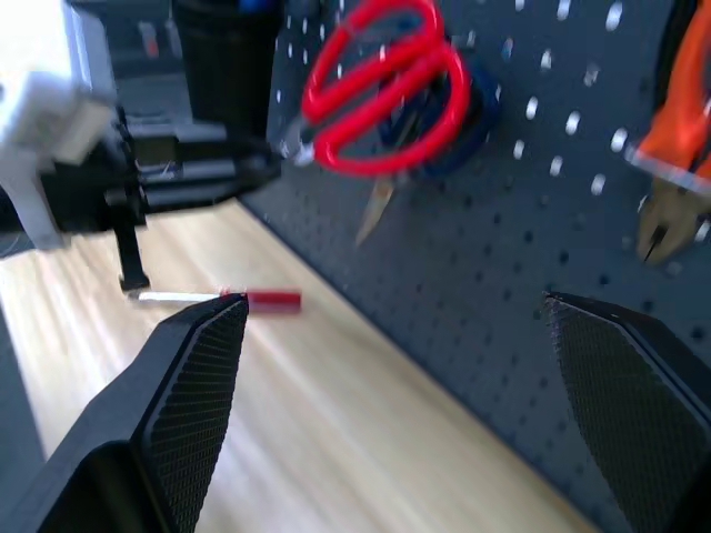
Query: I want the one farther from the camera, the spot at (x=441, y=391) or the spot at (x=516, y=421).
Result: the spot at (x=441, y=391)
Query: What's the camera's distance to the spot at (x=271, y=157)?
Result: around 236 mm
Query: hey which is further back, the spot at (x=511, y=250) or the spot at (x=578, y=190)
Result: the spot at (x=511, y=250)
Query: Work out how far the spot at (x=511, y=250) is from the spot at (x=271, y=157).
Result: around 151 mm
Query: Can you tell how far the spot at (x=447, y=244) is from the camera?
Result: around 310 mm
Query: Estimate how far from the lens the spot at (x=614, y=452) is.
Result: around 77 mm
